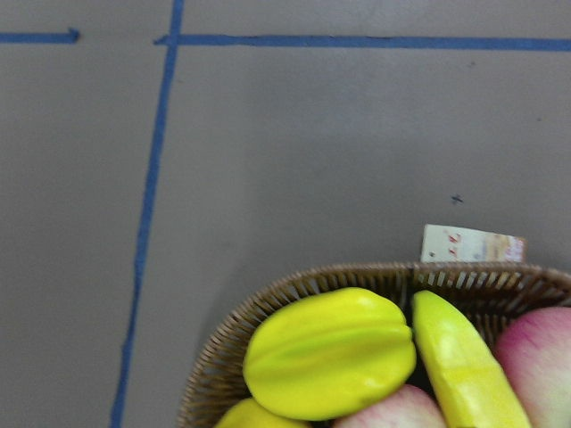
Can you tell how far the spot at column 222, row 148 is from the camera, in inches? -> 13.1
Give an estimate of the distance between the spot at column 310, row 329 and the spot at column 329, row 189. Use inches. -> 4.6
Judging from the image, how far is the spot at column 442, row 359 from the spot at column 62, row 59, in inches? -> 15.0
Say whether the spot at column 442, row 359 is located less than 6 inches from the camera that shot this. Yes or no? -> No.
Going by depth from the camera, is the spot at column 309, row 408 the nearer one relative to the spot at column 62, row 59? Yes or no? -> Yes.
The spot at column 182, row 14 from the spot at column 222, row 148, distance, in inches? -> 5.0
